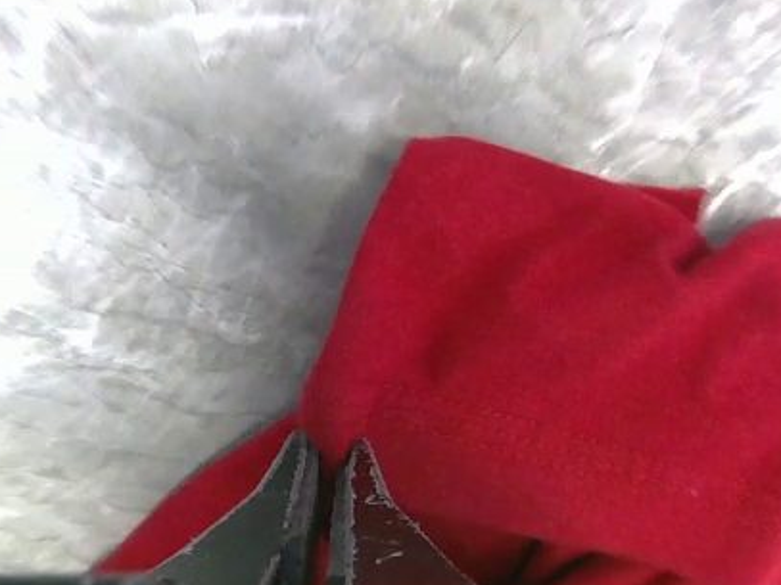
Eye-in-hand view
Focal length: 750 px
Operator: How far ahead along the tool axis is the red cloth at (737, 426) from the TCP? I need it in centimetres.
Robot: 1.7 centimetres
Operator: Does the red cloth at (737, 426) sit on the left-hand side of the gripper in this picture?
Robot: No
